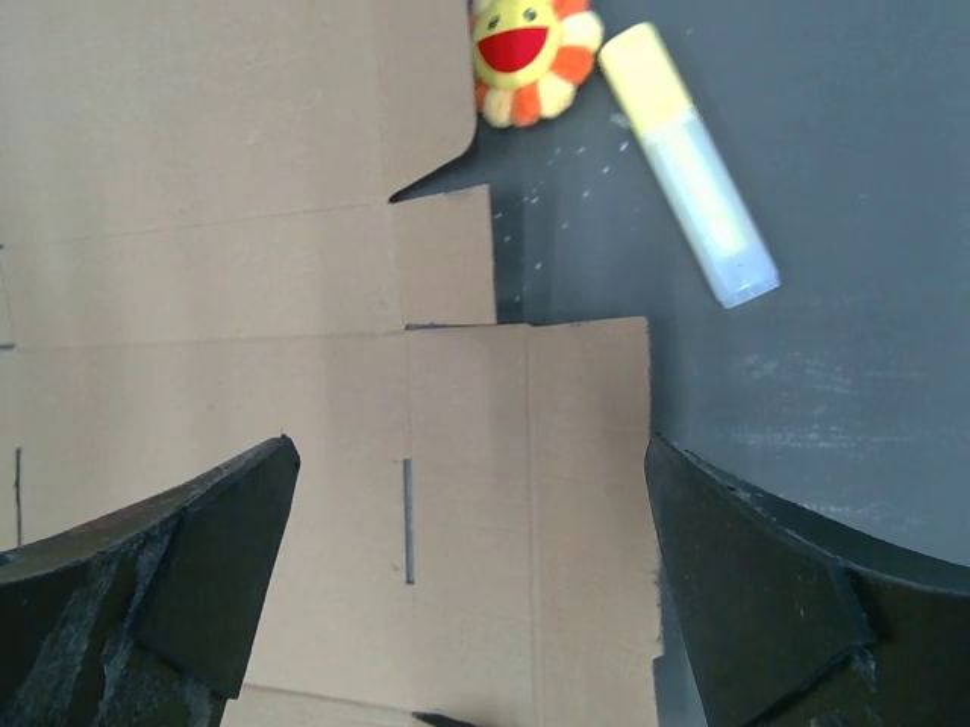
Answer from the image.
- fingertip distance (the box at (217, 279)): 22.2 cm
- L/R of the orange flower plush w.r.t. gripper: right
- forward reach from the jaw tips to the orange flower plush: 17.6 cm
